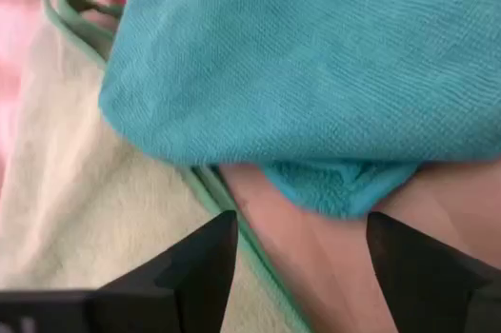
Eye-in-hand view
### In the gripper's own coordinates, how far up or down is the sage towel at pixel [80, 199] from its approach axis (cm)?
It's 3.0 centimetres down in the gripper's frame.

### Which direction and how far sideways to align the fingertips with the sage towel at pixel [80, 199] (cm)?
My estimate is 13.5 centimetres to the left.

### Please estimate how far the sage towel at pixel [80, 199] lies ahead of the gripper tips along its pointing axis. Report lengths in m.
Looks like 0.077 metres.

